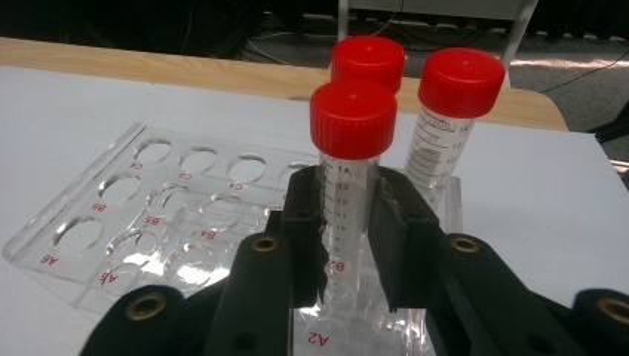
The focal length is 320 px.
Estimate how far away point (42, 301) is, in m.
0.17
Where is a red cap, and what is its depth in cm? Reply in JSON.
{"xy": [352, 104], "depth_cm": 6.1}
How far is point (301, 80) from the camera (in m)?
0.36
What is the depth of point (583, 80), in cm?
145.4
